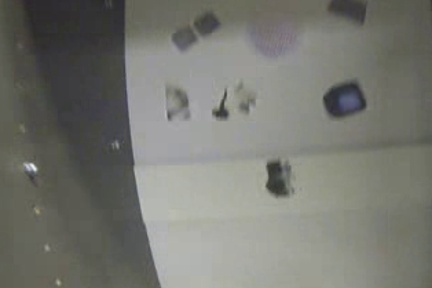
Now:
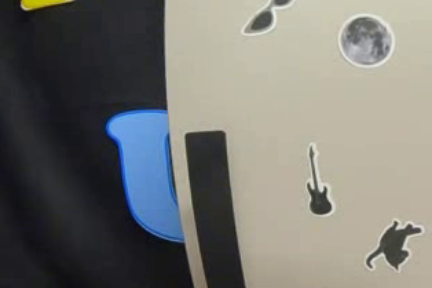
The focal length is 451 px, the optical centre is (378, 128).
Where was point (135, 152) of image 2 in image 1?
out of view
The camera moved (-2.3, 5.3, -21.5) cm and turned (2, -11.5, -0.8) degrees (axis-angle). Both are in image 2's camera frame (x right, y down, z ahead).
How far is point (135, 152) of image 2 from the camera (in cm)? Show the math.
In image 1: out of view, so can't triangulate
Estimated depth ≈ 84.4 cm
